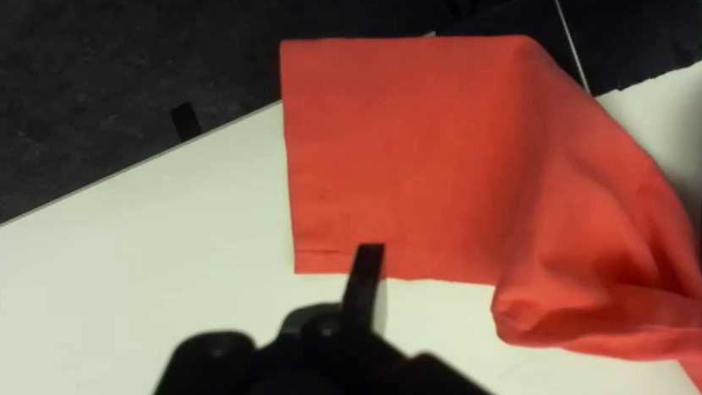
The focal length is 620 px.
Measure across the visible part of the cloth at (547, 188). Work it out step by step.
Physical span ≈ 10.1 cm
Edge pixels: (503, 339), (578, 86)
Apparent span = √((578 - 503)² + (339 - 86)²) = 264 px
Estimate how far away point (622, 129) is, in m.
0.23
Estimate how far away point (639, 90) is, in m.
0.24
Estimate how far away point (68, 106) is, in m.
1.24
